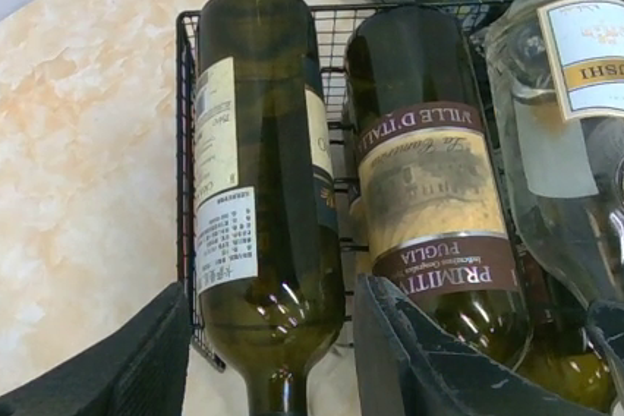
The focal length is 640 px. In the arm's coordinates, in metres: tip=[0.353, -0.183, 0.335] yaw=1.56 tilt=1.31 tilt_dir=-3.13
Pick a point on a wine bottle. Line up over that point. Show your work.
Wine bottle: at (270, 284)
Spot straight below the gripper: (295, 399)
Offset right in the image: about -0.011 m
Offset up in the image: about 0.048 m
Image right, in the arm's axes = (cos(yaw), sin(yaw)) = (cos(1.56), sin(1.56)) = (0.011, 1.000)
Image up, in the arm's axes = (-sin(yaw), cos(yaw)) = (-1.000, 0.011)
Move = offset right * image right + offset up * image up = -0.011 * (0.011, 1.000) + 0.048 * (-1.000, 0.011) = (-0.048, -0.010) m
Target = tip + move = (0.353, -0.183) + (-0.048, -0.010) = (0.305, -0.193) m
Distance to move = sqrt((-0.048)^2 + (-0.010)^2) = 0.049 m
Lined up to begin with (within 0.02 m)? 0.049 >= 0.02, so no
